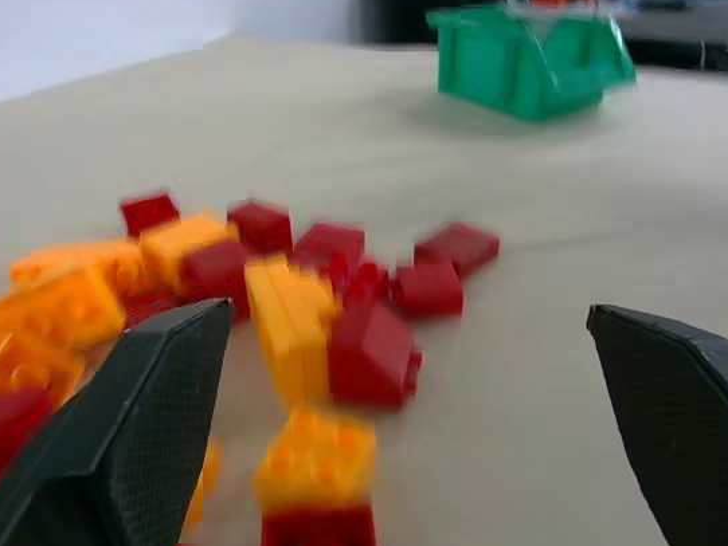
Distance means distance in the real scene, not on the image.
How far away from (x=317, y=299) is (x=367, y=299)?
22 mm

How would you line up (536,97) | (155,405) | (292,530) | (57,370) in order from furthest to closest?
(536,97)
(57,370)
(292,530)
(155,405)

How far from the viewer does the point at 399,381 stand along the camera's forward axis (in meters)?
0.188

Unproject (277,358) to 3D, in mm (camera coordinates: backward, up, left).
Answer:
(-188, -31, 31)

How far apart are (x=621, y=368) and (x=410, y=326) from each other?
0.145 metres

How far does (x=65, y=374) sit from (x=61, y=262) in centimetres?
6.5

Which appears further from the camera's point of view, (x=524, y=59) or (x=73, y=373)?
(x=524, y=59)

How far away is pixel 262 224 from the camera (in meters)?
0.272

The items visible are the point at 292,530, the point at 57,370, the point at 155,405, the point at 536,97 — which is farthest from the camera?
the point at 536,97

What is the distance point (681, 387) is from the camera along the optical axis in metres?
0.072

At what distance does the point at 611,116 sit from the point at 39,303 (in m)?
0.477

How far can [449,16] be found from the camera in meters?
0.541

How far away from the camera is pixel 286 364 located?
0.189 meters

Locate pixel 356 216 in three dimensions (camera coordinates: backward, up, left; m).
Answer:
(-0.331, 0.035, 0.005)

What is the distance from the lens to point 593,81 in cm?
47.3

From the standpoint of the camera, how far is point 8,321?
0.671 ft

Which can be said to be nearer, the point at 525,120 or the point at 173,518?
the point at 173,518

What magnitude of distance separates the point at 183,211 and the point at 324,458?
24.2 cm

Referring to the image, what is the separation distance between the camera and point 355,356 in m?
0.187

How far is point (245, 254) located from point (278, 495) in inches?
4.97

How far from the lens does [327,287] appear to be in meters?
0.227

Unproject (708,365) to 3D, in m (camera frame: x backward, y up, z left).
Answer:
(-0.070, -0.013, -0.047)

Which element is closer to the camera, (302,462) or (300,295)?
(302,462)
